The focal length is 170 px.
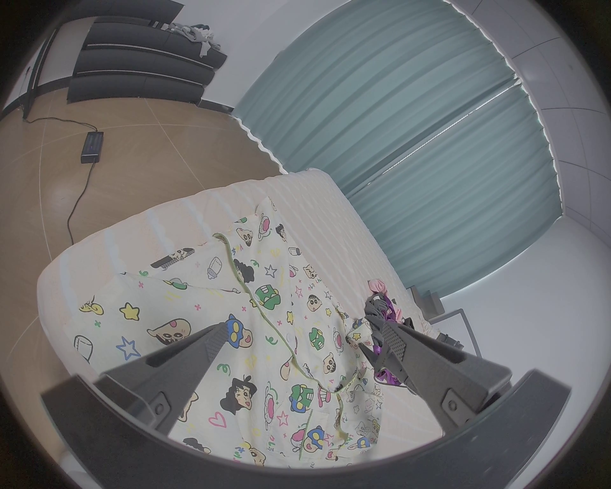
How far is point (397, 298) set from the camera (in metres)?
0.974

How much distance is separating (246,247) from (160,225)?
155 millimetres

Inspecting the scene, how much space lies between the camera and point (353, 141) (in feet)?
4.389

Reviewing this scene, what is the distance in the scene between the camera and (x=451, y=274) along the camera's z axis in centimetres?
151.9

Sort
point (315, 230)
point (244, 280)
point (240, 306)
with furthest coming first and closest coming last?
1. point (315, 230)
2. point (244, 280)
3. point (240, 306)

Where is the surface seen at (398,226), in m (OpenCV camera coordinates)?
(0.945, -0.178, 1.519)

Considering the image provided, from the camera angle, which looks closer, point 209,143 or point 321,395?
point 321,395

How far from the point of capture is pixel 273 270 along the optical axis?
1.034 ft

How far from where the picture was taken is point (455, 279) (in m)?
1.527

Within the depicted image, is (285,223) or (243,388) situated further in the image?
(285,223)

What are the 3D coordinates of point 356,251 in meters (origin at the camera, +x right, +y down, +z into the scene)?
(0.255, 0.034, 0.797)

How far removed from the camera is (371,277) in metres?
0.777

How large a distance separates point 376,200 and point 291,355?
1.557 meters

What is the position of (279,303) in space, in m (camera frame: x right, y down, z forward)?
(-0.044, 0.102, 0.273)

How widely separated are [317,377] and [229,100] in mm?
2225

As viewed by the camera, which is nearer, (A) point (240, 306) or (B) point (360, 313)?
(A) point (240, 306)

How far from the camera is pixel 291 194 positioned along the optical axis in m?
0.580

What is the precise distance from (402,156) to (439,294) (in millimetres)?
1723

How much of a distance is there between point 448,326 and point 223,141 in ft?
9.342

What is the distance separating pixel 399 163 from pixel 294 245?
4.615 feet

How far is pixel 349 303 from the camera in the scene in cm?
49.4

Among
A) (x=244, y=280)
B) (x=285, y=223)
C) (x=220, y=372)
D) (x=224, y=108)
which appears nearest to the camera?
(x=220, y=372)

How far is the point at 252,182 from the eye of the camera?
0.466m
